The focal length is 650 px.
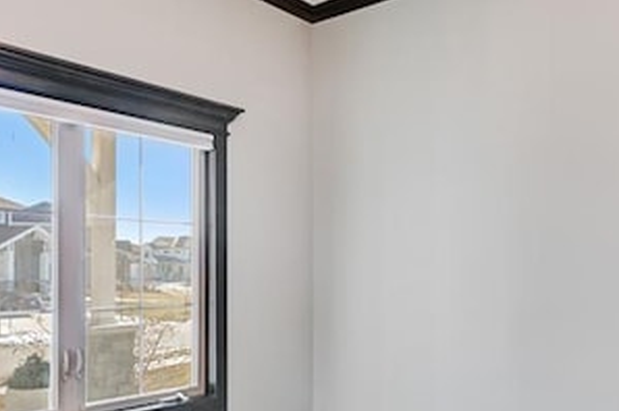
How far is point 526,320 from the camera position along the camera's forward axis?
317cm

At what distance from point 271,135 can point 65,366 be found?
1.81 m

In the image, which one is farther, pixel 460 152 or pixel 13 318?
pixel 460 152

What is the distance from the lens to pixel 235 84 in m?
3.85

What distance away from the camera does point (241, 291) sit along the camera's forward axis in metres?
3.77

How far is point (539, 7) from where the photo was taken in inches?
130

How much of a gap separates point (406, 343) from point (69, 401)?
182 cm

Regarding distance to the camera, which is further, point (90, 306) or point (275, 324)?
point (275, 324)

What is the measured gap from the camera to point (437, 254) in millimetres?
3577

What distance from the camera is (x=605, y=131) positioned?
3010mm

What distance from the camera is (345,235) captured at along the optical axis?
13.3ft

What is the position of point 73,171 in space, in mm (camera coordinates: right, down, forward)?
(-1083, -145, 3098)

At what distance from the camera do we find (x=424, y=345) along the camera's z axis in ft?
11.8

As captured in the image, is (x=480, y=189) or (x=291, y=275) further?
(x=291, y=275)

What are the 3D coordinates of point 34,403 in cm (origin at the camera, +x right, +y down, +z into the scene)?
(-123, 90, 289)

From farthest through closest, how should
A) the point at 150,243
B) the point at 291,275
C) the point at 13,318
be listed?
the point at 291,275 → the point at 150,243 → the point at 13,318

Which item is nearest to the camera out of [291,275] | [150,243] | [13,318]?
[13,318]

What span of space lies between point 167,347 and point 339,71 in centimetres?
201

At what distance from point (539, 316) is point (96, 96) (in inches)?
93.9

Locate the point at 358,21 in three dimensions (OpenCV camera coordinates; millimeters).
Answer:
(313, -1115, 4114)

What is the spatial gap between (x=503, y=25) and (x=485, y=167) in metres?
0.73

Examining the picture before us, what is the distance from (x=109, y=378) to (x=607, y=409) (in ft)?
7.86

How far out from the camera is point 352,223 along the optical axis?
13.2 feet
